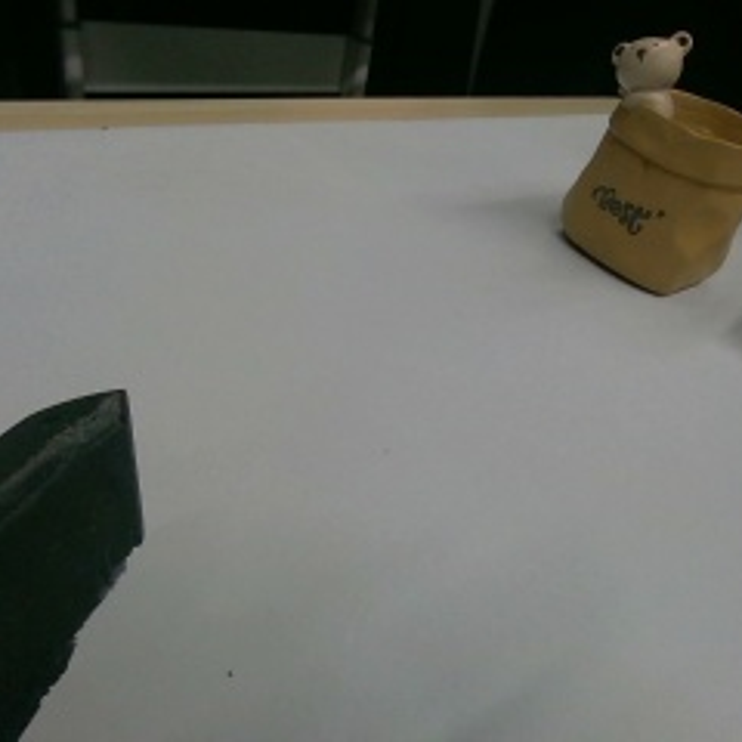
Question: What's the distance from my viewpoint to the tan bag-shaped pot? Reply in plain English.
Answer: Maybe 29.6 centimeters.

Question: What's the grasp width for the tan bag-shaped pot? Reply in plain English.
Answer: About 7.5 centimeters across.

